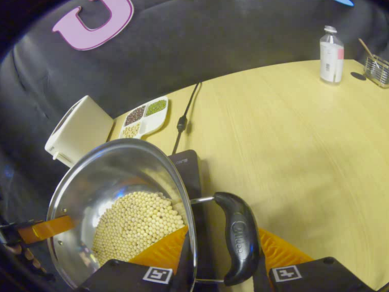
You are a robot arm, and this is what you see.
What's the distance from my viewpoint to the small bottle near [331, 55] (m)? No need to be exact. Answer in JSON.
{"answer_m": 0.21}
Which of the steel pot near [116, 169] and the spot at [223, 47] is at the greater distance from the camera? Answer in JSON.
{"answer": "spot at [223, 47]"}
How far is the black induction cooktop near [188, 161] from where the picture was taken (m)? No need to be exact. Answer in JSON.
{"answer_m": 0.24}
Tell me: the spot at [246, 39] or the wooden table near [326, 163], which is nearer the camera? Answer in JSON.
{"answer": "wooden table near [326, 163]"}
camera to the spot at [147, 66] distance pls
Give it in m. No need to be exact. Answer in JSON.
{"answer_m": 0.43}
